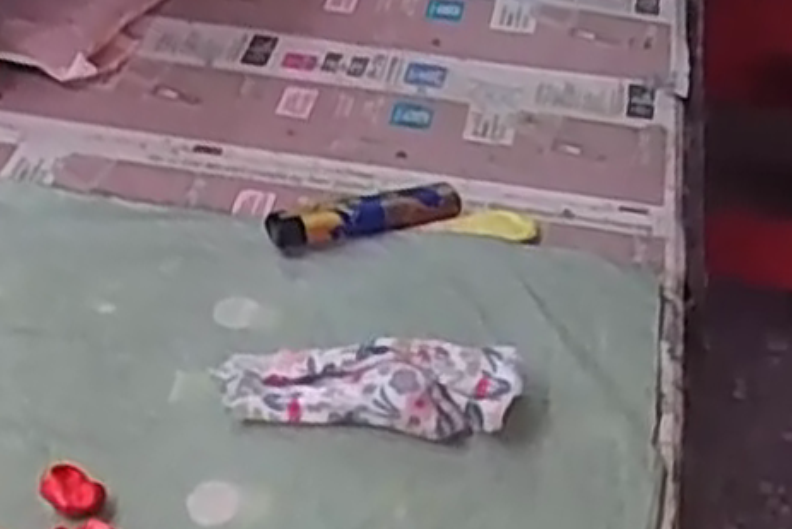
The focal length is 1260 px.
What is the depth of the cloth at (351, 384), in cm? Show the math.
Endpoints: (220, 390), (522, 390)
Physical span ≈ 10.7 cm
Apparent span = 522 - 220 = 302 px
Depth = focal length × physical span / apparent span = 1260 × 10.7 / 302 = 44.6 cm
